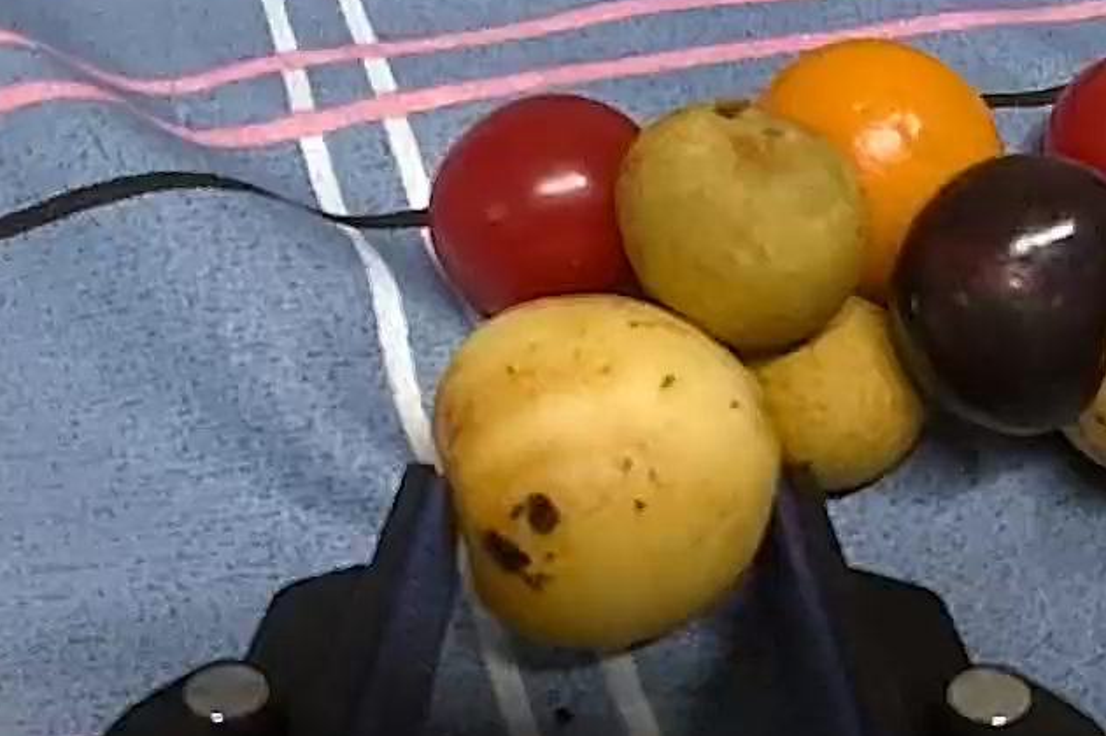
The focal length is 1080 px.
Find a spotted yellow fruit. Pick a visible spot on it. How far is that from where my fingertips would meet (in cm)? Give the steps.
Where the fingertips would meet: pixel (600, 498), depth ≈ 13.1 cm
Spotted yellow fruit: pixel (605, 470), depth ≈ 10.1 cm
Ahead = object depth − fingertip depth = 10.1 − 13.1 = -3.0 cm
Right of the fingertips ≈ 0.1 cm
Down from the fingertips ≈ -1.1 cm
Total distance = √(ahead² + right² + down²) = √((-3.0)² + 0.1² + (-1.1)²) = 3.2 cm
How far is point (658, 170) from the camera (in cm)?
11.5
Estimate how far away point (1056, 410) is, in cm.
11.3
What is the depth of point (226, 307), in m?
0.133
